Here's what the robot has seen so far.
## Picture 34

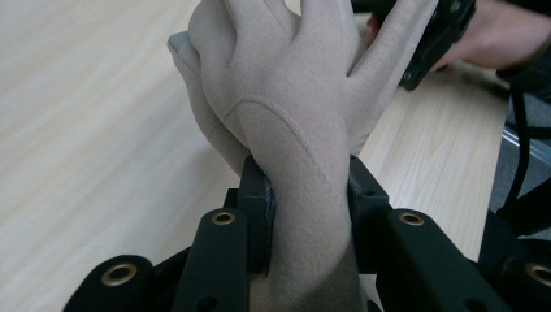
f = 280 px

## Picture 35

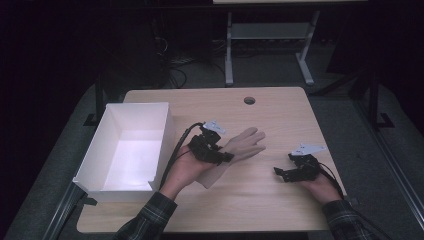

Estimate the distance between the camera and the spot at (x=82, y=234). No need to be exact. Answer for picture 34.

19 cm.

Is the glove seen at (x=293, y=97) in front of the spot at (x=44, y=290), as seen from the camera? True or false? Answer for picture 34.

True.

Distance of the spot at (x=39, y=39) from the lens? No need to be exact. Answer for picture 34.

25 cm.

